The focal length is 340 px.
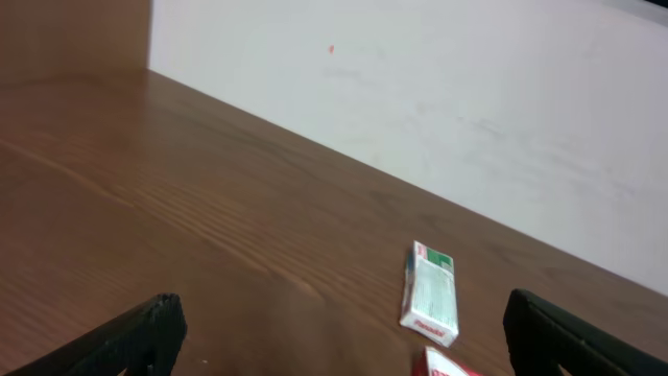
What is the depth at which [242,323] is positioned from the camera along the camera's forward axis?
0.277 metres

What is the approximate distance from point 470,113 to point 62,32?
25.23 inches

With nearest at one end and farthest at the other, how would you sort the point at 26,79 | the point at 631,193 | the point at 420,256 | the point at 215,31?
the point at 420,256, the point at 26,79, the point at 631,193, the point at 215,31

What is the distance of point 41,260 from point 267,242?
19.0 cm

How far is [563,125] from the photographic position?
520mm

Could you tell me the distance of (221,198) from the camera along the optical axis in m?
0.408

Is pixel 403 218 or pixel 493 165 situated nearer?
pixel 403 218

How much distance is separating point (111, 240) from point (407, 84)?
466 mm

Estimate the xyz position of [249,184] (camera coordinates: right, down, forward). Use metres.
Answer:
(-0.116, -0.006, 0.454)

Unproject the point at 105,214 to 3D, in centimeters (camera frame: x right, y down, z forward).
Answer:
(-22.5, 2.5, 32.7)

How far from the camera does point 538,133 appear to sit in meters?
0.534

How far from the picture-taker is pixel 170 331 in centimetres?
8.9

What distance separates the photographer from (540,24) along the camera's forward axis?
1.568 ft

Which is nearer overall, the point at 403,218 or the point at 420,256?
the point at 420,256

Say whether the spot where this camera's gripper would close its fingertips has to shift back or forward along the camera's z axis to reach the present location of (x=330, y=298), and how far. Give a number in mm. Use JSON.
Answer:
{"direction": "forward", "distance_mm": 235}

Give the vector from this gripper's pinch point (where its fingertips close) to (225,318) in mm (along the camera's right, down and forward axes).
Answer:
(-89, 72, 181)

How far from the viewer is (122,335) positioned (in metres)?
0.070

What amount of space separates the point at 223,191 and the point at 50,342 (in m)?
0.228

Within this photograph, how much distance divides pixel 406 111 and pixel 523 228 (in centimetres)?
29.6

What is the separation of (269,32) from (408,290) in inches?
19.14

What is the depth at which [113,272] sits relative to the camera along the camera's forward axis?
27.8 cm

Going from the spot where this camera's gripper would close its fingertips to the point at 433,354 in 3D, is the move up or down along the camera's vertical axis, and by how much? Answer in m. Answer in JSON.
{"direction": "down", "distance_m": 0.100}

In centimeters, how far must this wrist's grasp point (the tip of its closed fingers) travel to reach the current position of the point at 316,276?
26.1

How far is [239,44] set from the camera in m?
0.611

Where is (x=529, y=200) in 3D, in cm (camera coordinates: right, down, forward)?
(33.3, 1.9, 58.0)

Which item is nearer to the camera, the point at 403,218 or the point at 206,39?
the point at 403,218

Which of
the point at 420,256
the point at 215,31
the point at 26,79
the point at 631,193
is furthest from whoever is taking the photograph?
the point at 215,31
